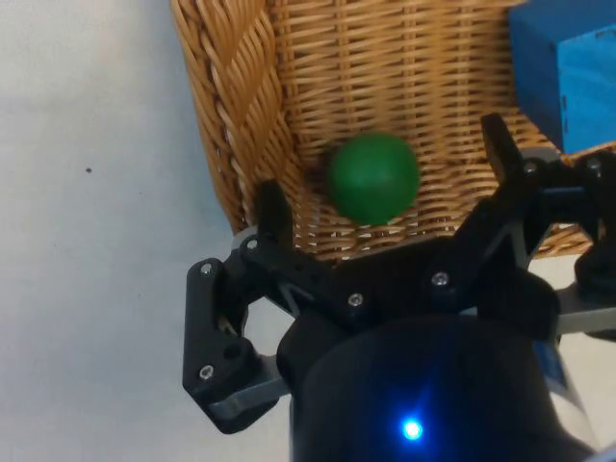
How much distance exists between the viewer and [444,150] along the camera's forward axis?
0.971 feet

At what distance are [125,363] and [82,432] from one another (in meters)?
0.080

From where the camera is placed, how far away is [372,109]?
279 millimetres

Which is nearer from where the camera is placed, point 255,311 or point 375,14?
point 375,14

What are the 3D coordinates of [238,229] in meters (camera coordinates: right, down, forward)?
(-0.032, -0.005, 0.257)

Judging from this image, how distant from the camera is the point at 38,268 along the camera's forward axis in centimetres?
33.8

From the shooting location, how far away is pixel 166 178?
0.310 metres

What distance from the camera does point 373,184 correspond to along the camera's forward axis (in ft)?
0.861

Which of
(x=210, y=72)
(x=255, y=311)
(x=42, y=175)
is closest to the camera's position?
(x=210, y=72)

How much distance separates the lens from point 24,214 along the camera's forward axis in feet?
1.039

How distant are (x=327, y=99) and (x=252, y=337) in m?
0.173

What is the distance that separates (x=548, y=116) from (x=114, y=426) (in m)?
0.349

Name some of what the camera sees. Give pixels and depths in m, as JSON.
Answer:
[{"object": "blue cube", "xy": [568, 74], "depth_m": 0.222}, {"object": "green ball", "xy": [372, 178], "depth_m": 0.262}]

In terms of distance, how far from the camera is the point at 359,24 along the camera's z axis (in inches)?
10.10

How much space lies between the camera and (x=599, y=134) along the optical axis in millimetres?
236

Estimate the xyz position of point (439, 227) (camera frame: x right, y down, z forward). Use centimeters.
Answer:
(6.3, -0.7, 28.6)

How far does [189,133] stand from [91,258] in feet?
0.325

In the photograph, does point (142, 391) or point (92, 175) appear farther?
point (142, 391)
